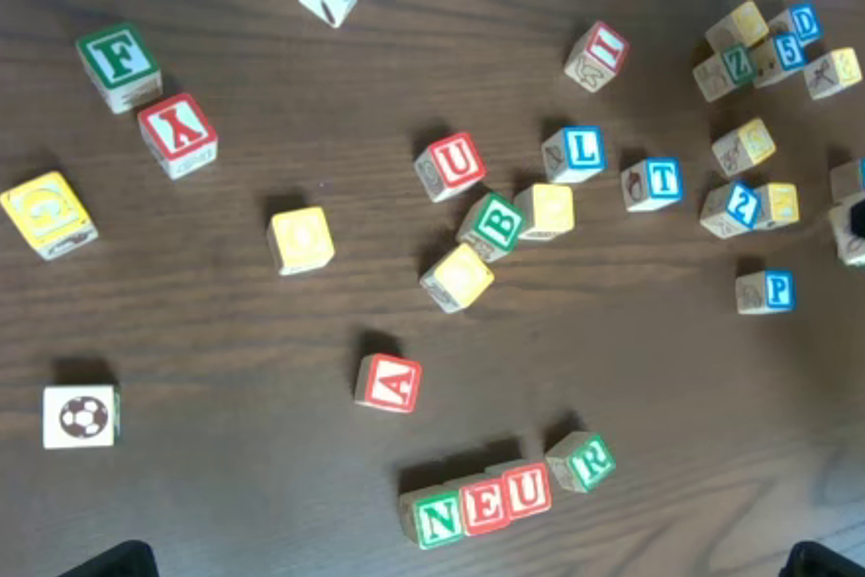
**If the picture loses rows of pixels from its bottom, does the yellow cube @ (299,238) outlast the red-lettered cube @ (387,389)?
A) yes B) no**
A

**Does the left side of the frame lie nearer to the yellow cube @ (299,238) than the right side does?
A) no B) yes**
B

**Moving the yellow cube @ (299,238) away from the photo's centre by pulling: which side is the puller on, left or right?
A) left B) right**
A

